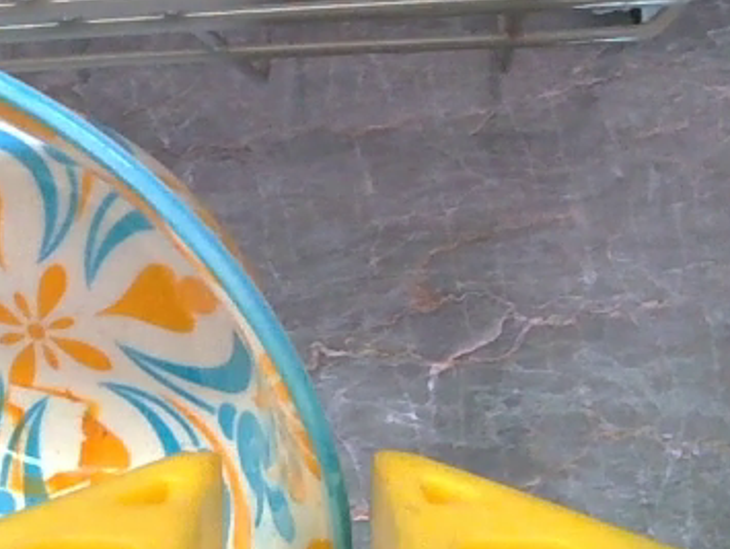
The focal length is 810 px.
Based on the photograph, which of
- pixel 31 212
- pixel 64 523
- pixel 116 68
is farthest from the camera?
pixel 116 68

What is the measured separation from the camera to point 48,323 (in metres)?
0.141

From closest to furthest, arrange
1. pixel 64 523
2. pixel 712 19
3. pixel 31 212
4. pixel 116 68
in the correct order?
pixel 64 523 < pixel 31 212 < pixel 712 19 < pixel 116 68

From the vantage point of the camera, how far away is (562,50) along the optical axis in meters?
0.317

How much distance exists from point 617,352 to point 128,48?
0.779 feet

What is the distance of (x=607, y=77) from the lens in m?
0.315

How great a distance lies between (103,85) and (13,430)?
0.739ft

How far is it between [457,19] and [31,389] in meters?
0.236

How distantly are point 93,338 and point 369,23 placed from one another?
223mm

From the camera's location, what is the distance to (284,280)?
332 mm

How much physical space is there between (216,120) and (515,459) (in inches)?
7.13

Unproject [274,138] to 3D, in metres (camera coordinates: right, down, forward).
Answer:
(-0.038, -0.057, 0.331)

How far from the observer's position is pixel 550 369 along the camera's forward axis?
0.321 meters

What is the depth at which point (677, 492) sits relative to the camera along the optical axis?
0.317 metres

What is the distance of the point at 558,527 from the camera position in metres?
0.076

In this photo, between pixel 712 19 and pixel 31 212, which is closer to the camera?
pixel 31 212

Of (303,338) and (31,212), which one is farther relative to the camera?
(303,338)

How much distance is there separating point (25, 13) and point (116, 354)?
9.4cm

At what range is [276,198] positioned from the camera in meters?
0.332

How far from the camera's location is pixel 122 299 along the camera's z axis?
0.137m

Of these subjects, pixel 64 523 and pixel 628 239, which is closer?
pixel 64 523

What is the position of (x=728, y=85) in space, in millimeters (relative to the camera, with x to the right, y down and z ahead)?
(138, -72, 310)

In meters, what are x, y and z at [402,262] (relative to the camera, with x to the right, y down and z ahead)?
(0.014, -0.006, 0.326)
